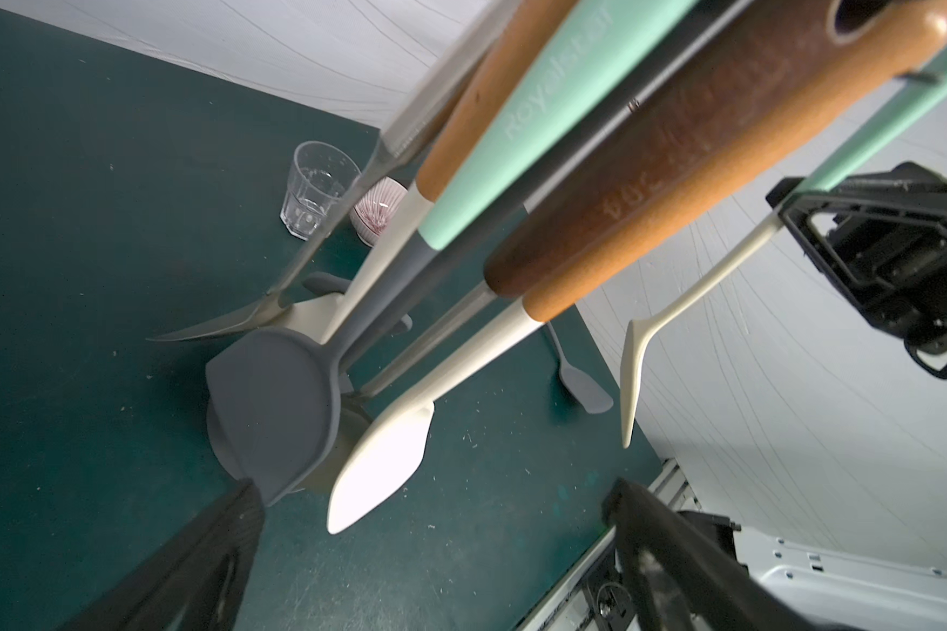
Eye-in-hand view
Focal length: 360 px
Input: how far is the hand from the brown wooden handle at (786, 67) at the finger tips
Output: My estimate: 0.116 metres.
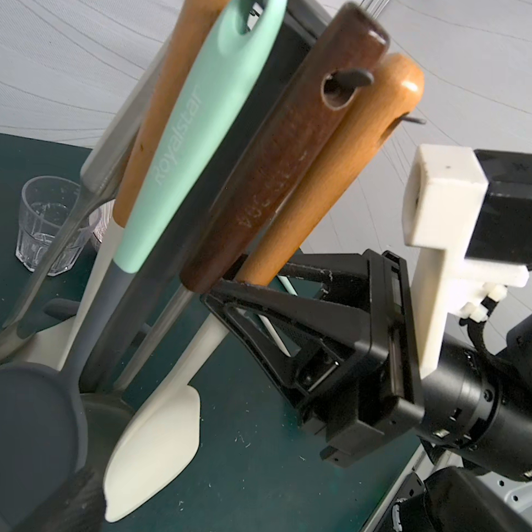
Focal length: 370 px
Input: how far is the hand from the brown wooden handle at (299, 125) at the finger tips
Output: My estimate: 0.097 metres.
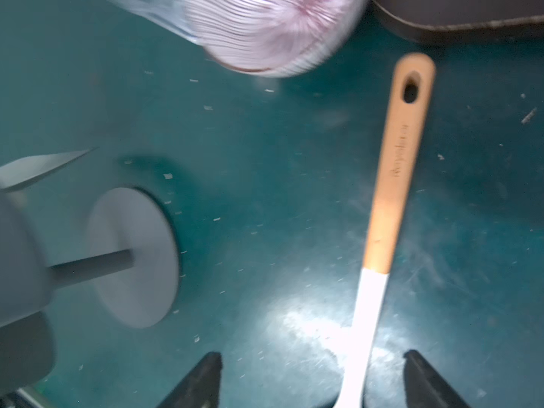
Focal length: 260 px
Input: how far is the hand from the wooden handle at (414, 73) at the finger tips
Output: My estimate: 0.151 metres.
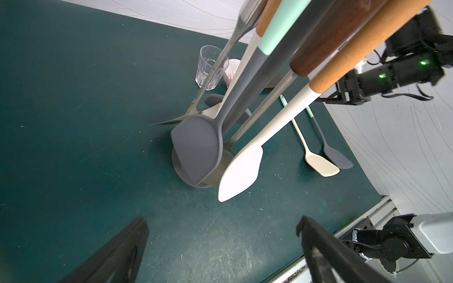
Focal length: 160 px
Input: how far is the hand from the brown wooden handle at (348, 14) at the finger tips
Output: My estimate: 0.129 metres.
